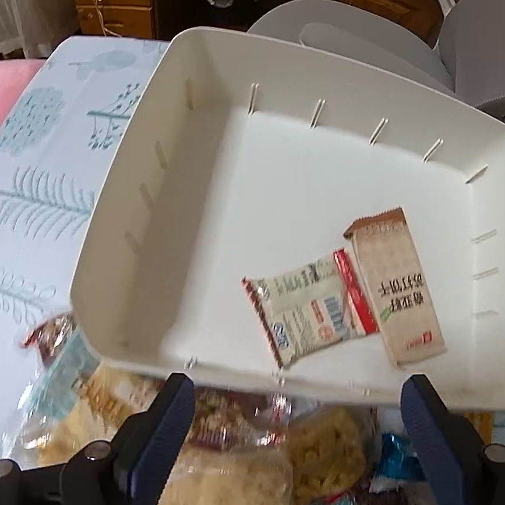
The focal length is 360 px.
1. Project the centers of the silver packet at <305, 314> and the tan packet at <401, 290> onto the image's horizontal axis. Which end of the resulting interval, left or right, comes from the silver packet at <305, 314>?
left
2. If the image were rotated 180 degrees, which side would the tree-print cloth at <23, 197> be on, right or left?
right
